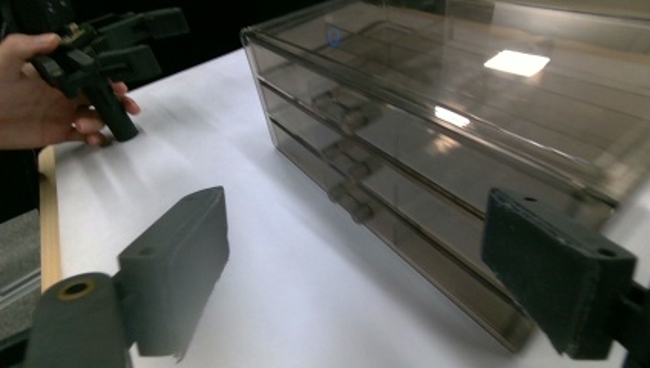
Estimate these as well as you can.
handle pixel: (353, 209)
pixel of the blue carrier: no blue carrier visible
nearer of the spot at pixel (233, 212) and the spot at pixel (192, 131): spot at pixel (233, 212)
distance from the spot at pixel (108, 233) to the spot at pixel (264, 108) (cm): 15.9
